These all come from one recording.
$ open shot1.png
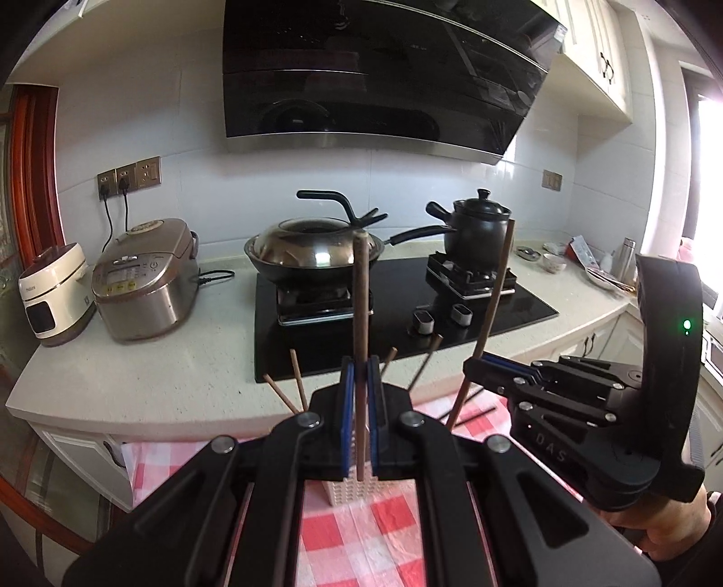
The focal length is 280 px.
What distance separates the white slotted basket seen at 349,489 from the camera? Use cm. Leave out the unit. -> 30.8
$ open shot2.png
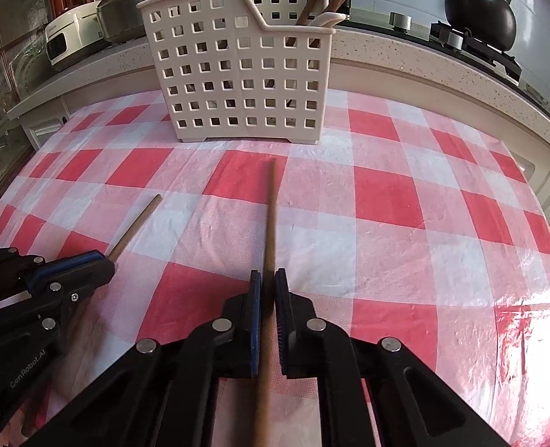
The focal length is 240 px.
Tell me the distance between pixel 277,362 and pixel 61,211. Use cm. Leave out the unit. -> 23.8
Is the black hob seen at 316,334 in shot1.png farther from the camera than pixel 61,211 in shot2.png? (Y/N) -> Y
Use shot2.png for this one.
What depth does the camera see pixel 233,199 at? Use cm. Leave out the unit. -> 17.1
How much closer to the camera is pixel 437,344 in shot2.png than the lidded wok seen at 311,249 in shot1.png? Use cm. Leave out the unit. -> 41.1
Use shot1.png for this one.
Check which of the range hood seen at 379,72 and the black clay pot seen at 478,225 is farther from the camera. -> black clay pot
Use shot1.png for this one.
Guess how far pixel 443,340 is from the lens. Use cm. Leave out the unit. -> 55.8
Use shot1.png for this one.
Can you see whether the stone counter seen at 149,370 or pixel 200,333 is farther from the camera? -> pixel 200,333
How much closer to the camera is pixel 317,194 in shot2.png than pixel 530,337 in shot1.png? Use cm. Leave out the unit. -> 40.1
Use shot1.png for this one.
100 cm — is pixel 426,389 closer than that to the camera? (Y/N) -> Y
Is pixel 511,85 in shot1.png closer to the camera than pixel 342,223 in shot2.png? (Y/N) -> N
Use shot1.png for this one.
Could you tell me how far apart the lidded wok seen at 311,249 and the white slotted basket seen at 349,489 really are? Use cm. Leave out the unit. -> 41.0
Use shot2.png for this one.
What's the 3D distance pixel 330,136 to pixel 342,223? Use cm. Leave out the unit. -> 10.7
